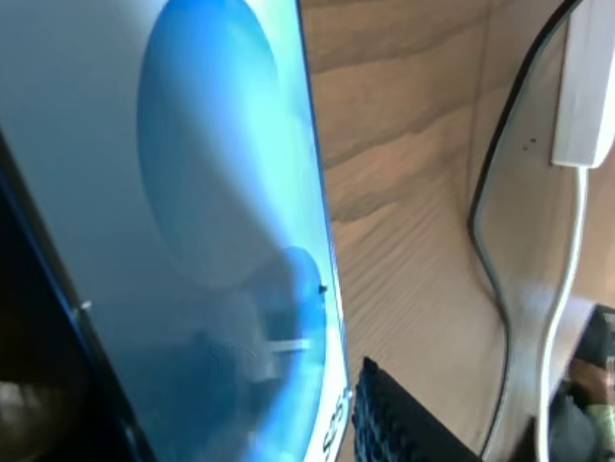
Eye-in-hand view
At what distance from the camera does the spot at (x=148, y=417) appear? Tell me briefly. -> About 72 mm.
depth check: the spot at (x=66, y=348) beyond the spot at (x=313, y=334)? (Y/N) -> N.
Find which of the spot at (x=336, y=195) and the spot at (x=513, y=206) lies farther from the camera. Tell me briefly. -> Looks like the spot at (x=513, y=206).
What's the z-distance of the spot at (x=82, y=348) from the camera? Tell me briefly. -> 62 mm.
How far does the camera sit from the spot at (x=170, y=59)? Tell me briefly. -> Approximately 68 mm.
